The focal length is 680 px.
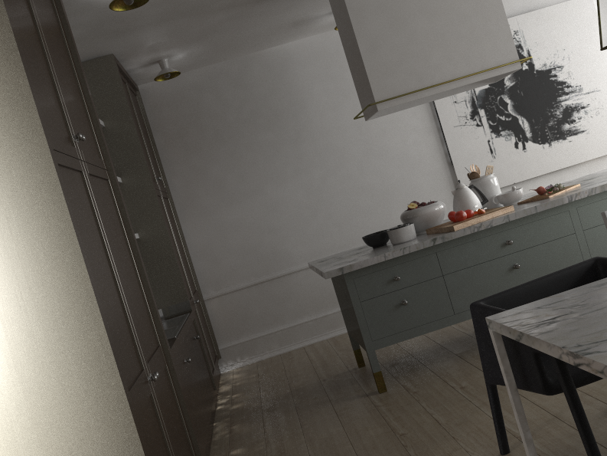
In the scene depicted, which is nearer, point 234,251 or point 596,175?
point 596,175

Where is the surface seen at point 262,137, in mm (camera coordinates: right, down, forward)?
(-327, -728, 5454)

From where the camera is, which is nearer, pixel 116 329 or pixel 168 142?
pixel 116 329

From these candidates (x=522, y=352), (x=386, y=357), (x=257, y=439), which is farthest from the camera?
(x=386, y=357)

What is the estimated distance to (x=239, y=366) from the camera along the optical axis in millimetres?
5405

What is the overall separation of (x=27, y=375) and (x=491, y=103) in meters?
4.54

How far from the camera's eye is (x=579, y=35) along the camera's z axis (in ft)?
18.5

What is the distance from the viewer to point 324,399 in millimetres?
3870

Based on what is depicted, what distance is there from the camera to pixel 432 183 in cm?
558

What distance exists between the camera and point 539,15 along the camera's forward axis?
561 cm

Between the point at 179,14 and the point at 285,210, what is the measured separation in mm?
1966

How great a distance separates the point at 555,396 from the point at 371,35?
220 centimetres

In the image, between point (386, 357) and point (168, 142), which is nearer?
point (386, 357)

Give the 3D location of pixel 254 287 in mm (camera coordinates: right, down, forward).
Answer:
(-394, 479, 5457)

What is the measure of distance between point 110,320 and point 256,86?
3547mm

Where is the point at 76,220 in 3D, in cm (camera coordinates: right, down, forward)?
(-73, -2, 217)

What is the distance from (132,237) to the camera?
9.76 ft

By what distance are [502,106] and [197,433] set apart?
3.76 metres

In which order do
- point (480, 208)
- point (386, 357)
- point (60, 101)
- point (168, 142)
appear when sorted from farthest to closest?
point (168, 142) > point (386, 357) > point (480, 208) > point (60, 101)

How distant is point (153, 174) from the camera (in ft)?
15.8

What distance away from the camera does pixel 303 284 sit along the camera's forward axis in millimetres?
5493

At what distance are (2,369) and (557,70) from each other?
5023 millimetres

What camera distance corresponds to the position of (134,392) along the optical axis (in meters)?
2.20
